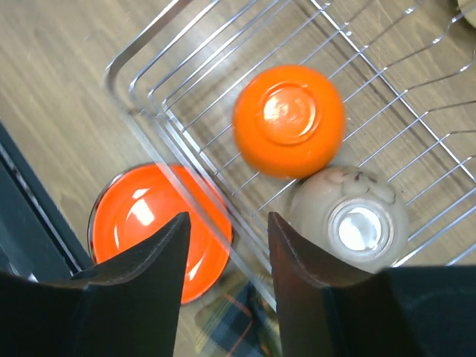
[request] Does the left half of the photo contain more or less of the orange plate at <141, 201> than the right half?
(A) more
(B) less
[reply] A
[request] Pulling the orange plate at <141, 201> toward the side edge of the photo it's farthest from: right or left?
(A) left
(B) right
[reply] B
